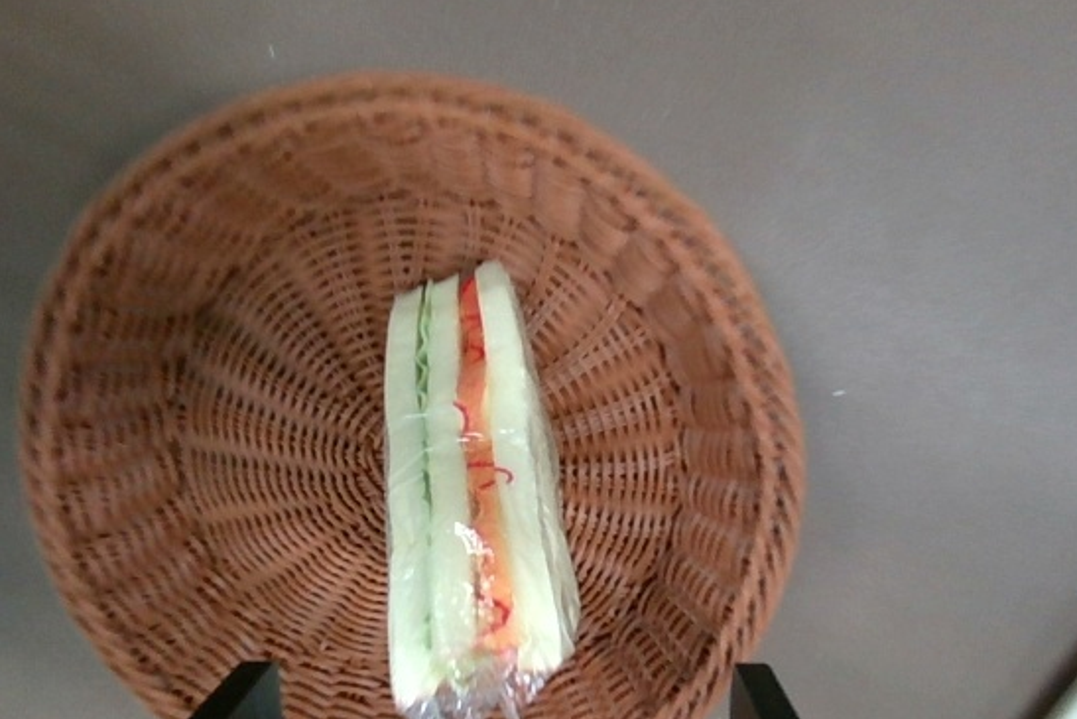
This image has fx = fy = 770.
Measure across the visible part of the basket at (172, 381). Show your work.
Real span ≈ 28.9 cm
Edges: (71, 240), (753, 649)
Span in the image = √((753 - 71)² + (649 - 240)²) = 795 px
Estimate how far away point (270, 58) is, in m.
0.297
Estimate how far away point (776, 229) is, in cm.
30.7
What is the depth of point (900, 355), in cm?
31.9
